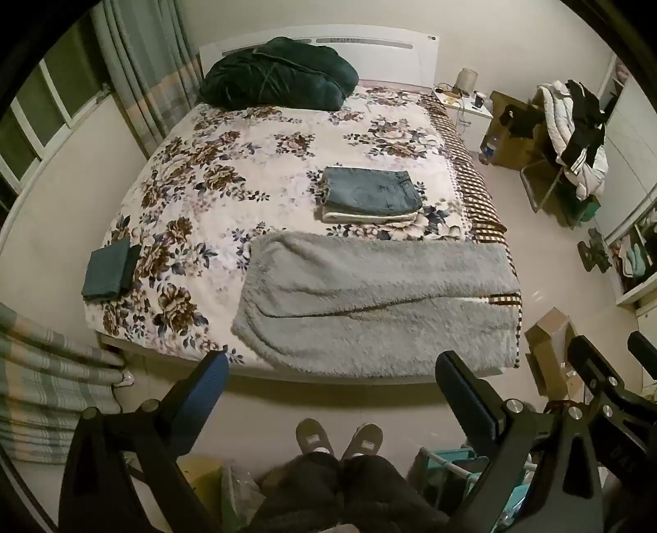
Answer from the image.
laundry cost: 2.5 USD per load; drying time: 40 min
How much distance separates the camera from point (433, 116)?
135.8 centimetres

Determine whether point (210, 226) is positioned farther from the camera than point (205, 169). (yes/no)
No

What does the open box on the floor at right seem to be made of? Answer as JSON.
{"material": "cardboard"}

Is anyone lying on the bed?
No, nobody is.

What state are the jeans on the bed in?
Neatly folded

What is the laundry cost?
The laundry cost is 2.5 USD per load.

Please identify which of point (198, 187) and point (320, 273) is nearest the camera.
Point (320, 273)

